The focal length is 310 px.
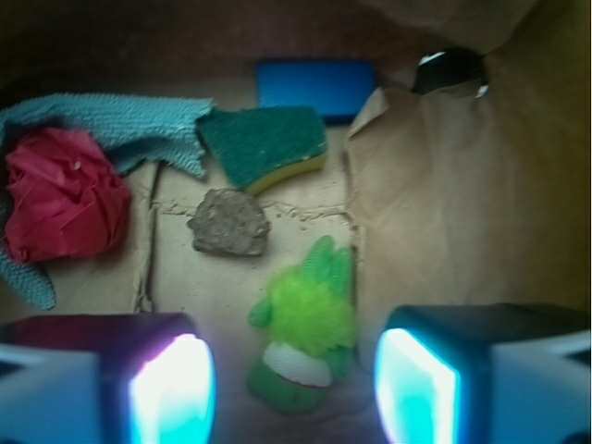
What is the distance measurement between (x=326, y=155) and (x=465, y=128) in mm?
83

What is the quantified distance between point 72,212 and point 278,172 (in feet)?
0.301

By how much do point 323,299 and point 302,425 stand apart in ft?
0.210

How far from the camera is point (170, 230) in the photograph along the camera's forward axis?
0.160 metres

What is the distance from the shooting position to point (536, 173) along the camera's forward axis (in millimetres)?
132

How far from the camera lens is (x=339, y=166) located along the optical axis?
17.7 cm

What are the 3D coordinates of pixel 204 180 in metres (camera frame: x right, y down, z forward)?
(-0.042, -0.025, 0.167)

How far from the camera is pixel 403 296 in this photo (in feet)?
0.524

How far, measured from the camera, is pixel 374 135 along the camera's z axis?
0.557ft

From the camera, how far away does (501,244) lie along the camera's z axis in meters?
0.154

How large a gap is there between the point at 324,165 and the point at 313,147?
0.031 m

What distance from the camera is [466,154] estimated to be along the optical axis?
167mm

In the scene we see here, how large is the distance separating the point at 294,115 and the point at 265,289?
8.9 centimetres

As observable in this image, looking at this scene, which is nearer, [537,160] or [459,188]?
[537,160]

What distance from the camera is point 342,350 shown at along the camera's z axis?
13.5 centimetres

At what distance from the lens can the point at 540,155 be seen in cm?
12.6

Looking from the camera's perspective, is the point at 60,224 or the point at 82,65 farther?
the point at 82,65

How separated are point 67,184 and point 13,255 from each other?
4.1 cm

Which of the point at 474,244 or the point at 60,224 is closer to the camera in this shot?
the point at 60,224

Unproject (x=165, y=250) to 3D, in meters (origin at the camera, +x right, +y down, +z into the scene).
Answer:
(-0.061, 0.013, 0.158)

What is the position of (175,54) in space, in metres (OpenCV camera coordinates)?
(-0.058, -0.093, 0.161)
